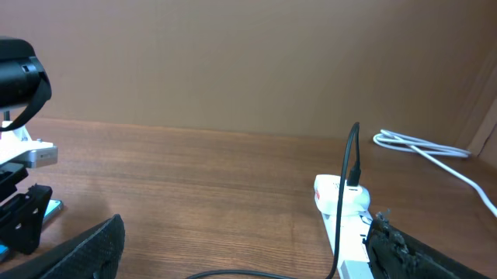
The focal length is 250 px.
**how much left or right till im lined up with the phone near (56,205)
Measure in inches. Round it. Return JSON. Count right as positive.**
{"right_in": -11}

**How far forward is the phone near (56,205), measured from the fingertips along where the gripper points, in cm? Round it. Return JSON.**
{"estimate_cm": 21}

